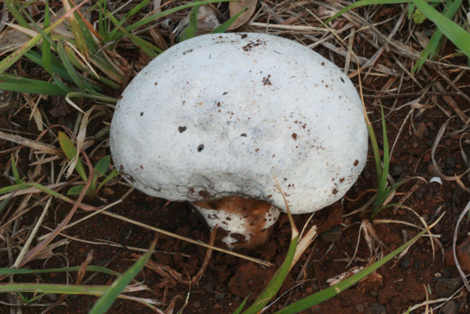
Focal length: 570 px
Need depth of the dry brown grass blade at pixel x=63, y=221 from the camera.
a. 0.115 m
b. 0.280 m
c. 0.073 m
d. 0.179 m

b. 0.280 m

Need depth of the mushroom cap from the camera.
a. 0.077 m
b. 0.042 m
c. 0.263 m
d. 0.142 m

c. 0.263 m

Need depth of the green grass blade at pixel x=385, y=156 from the camera.
a. 0.432 m
b. 0.294 m
c. 0.136 m
d. 0.200 m

b. 0.294 m

Need depth of the small dark stone at pixel x=447, y=286 from the camera.
a. 0.300 m
b. 0.648 m

a. 0.300 m

Need depth of the spot at x=8, y=147 from the camera.
a. 0.228 m
b. 0.152 m
c. 0.341 m
d. 0.102 m

c. 0.341 m

Need depth of the mushroom base from the camera.
a. 0.594 m
b. 0.304 m

b. 0.304 m

